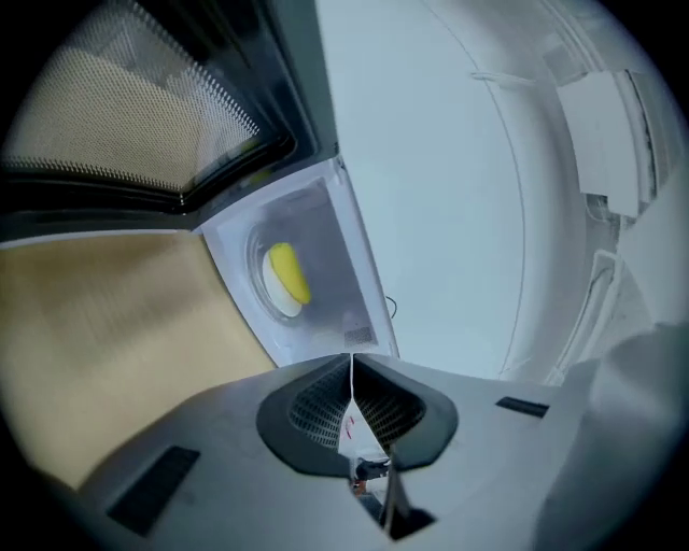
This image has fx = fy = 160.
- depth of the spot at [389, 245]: 69.4 cm
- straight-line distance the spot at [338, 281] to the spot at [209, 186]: 39.2 cm
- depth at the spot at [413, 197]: 64.3 cm
